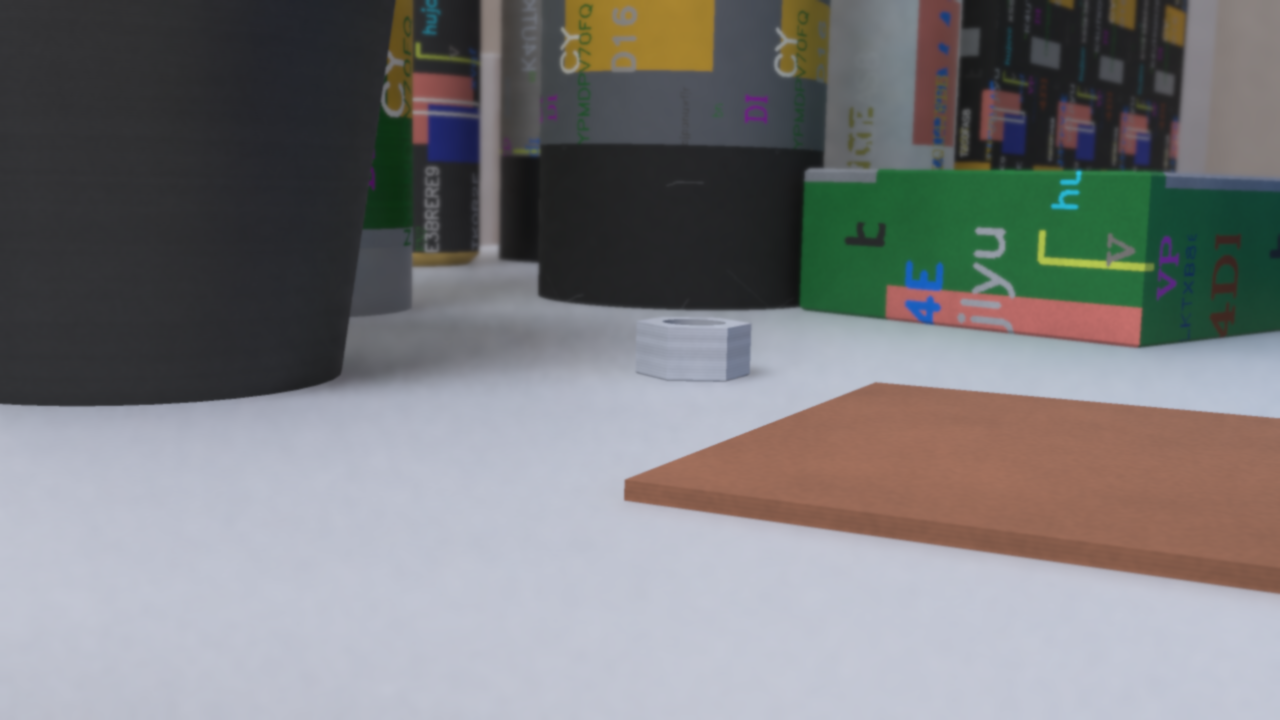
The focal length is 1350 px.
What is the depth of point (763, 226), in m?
0.33
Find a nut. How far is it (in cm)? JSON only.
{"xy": [693, 349], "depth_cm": 21.0}
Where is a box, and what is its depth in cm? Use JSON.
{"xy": [1046, 252], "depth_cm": 28.5}
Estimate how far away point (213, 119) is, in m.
0.17
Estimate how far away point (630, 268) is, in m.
0.33
